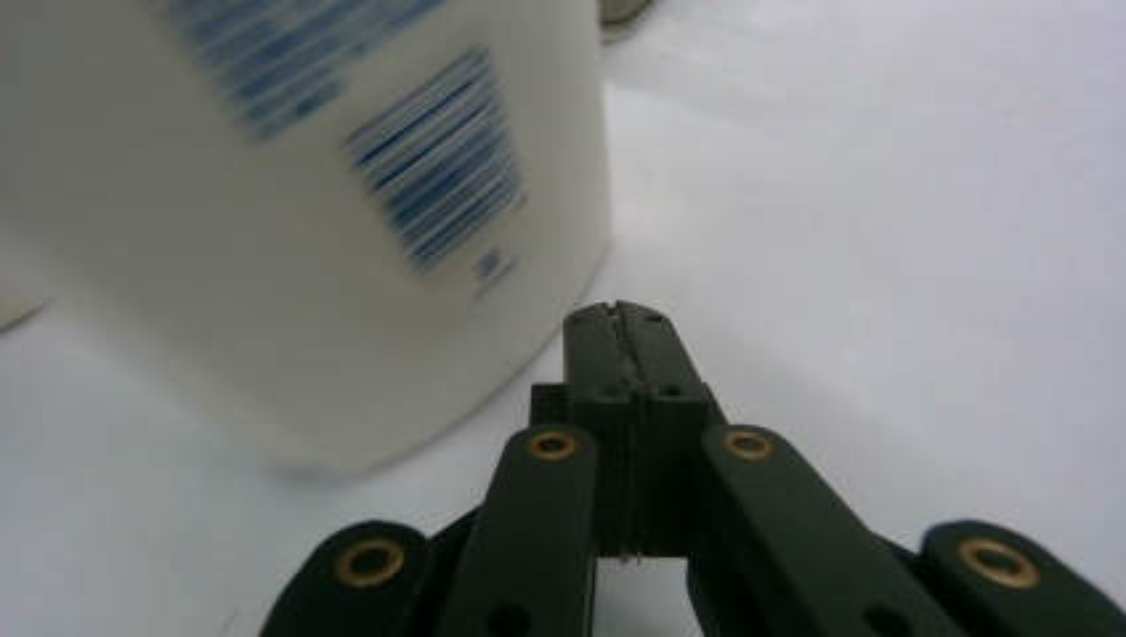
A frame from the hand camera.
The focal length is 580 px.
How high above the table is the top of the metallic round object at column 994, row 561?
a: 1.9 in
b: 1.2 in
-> a
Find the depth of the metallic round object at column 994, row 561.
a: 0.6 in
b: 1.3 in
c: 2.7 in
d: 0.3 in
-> c
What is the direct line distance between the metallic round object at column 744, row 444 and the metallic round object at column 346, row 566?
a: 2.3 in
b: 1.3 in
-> a
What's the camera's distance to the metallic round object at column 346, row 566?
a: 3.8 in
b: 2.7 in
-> b
